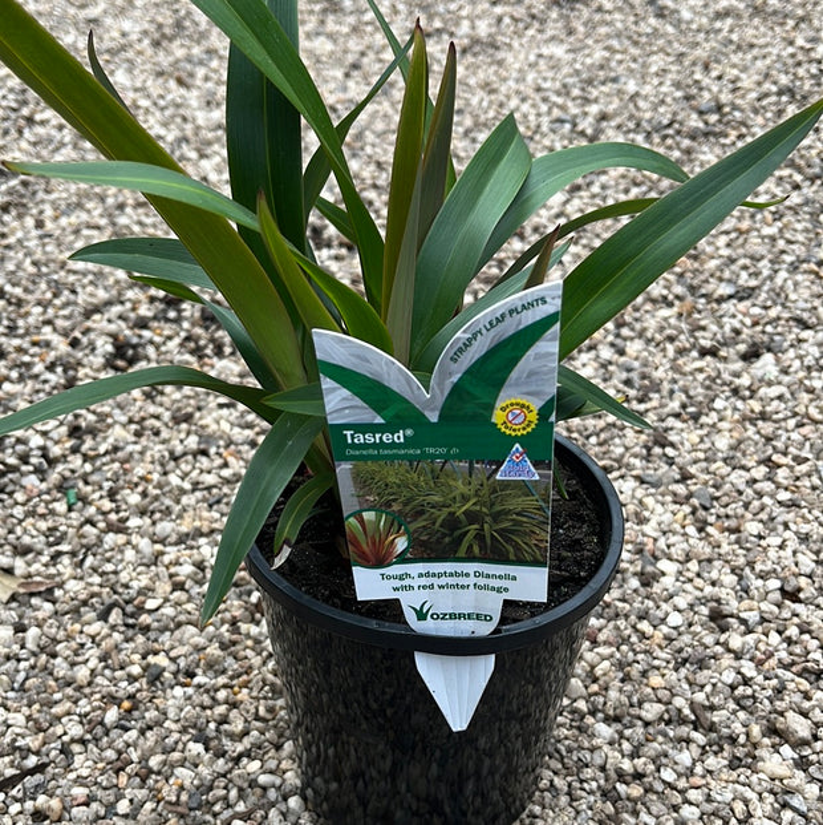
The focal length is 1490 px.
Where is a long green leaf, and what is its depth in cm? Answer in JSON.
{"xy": [406, 164], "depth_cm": 53.2}
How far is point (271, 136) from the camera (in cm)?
56.1
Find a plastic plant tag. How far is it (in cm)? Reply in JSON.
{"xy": [449, 466], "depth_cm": 51.6}
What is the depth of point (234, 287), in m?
0.518
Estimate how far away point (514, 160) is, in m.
0.574
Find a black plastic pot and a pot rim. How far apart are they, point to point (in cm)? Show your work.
Black plastic pot: pixel (400, 715), depth: about 58.4 cm
Pot rim: pixel (466, 643), depth: about 54.3 cm
Gap in the image plane: about 4.2 cm
Depth gap = 58.4 - 54.3 = 4.1 cm
Straight-line distance = sqrt(gap in the image plane^2 + depth gap^2) = sqrt(4.2^2 + 4.1^2) = 5.9 cm
